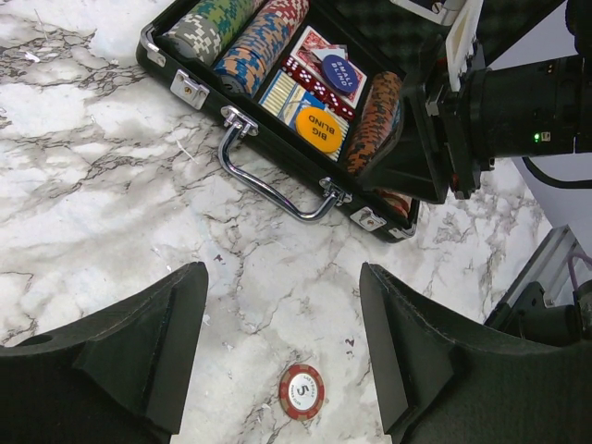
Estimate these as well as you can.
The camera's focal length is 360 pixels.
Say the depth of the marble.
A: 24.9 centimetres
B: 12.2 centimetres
A: 24.9 centimetres
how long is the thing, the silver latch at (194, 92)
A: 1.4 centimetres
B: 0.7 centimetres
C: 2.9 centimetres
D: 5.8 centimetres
C: 2.9 centimetres
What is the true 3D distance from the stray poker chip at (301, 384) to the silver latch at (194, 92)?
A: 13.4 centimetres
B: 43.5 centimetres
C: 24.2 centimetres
C: 24.2 centimetres
